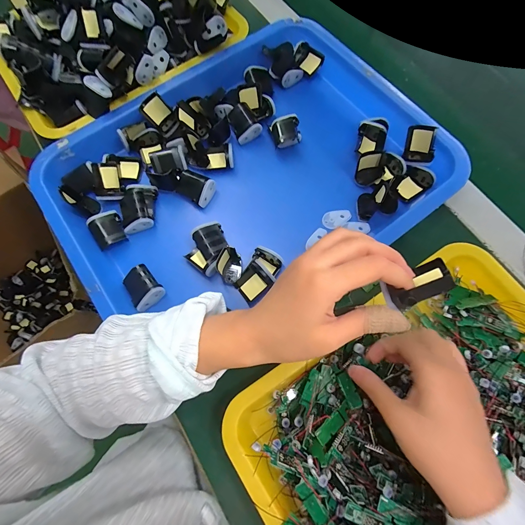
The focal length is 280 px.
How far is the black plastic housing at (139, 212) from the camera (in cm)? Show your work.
Opposite edges: (137, 184), (137, 233)
True span ~ 5.9 cm
Apparent span = 233 - 184 = 49 px
Distance from the camera = focal length * true span / apparent span = 280 * 5.9 / 49 = 33.7 cm
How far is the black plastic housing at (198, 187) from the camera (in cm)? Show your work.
Opposite edges: (176, 176), (214, 195)
True span ~ 5.3 cm
Apparent span = sqrt((214 - 176)**2 + (195 - 176)**2) = 42 px
Distance from the camera = focal length * true span / apparent span = 280 * 5.3 / 42 = 35.3 cm
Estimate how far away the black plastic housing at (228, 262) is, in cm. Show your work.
Opposite edges: (228, 245), (228, 284)
True span ~ 4.5 cm
Apparent span = 284 - 245 = 39 px
Distance from the camera = focal length * true span / apparent span = 280 * 4.5 / 39 = 32.3 cm
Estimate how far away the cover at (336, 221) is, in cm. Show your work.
Opposite edges: (321, 222), (351, 214)
True span ~ 3.8 cm
Apparent span = sqrt((351 - 321)**2 + (222 - 214)**2) = 31 px
Distance from the camera = focal length * true span / apparent span = 280 * 3.8 / 31 = 34.3 cm
